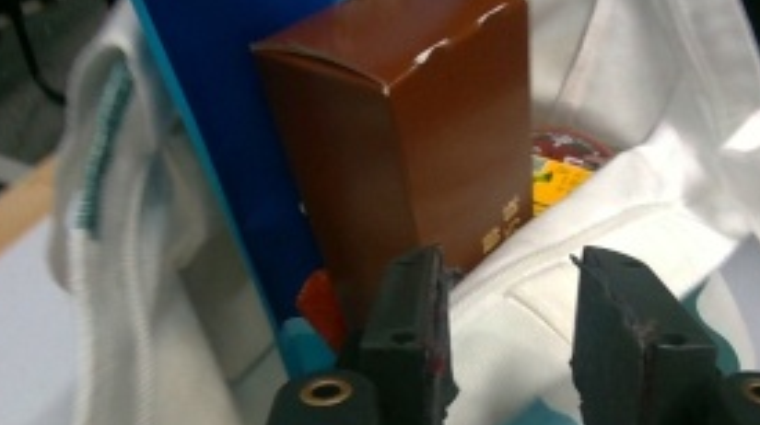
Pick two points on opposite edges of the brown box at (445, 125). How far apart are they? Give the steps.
Actual size ≈ 7.3 cm
Opposite edges: (297, 178), (529, 96)
Size in the image = √((529 − 297)² + (178 − 96)²) = 246 px
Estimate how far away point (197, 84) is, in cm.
14.5
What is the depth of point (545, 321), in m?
0.184
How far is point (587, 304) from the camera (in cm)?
9.7
